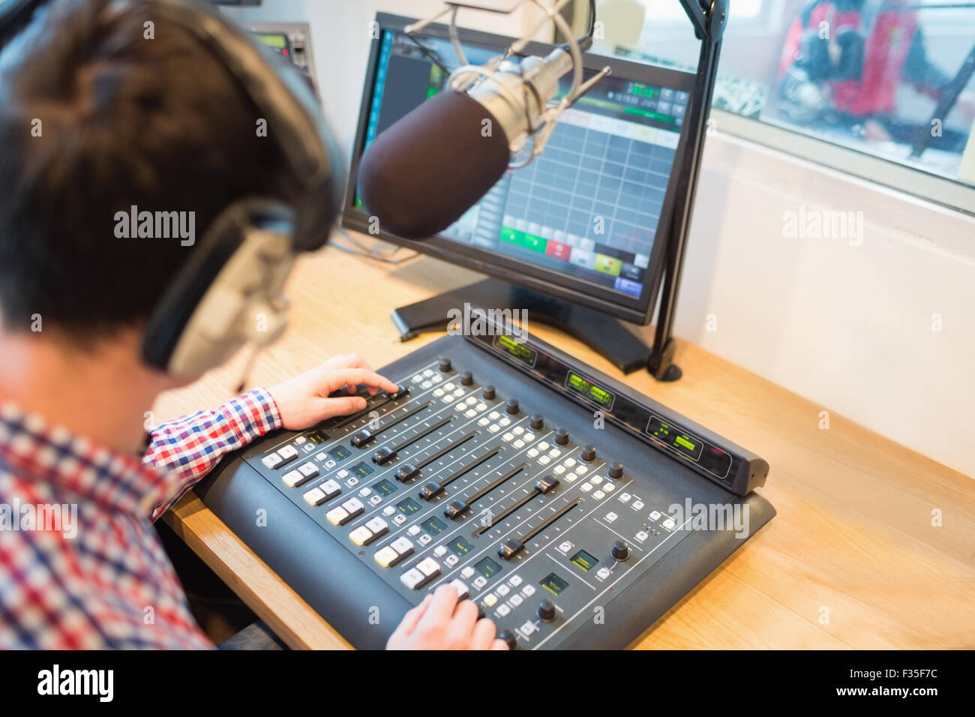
I'm wondering whether the computer monitor located at [562, 189] is less wide than 3.1 feet. Return JSON. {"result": true}
Which sits in front relative to the camera, the computer monitor located at [562, 189] or the studio microphone located at [465, 139]? Return JSON. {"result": "studio microphone"}
Can the hand, opened 0.14 feet, get around the studio microphone located at [465, 139]? Return JSON. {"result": false}
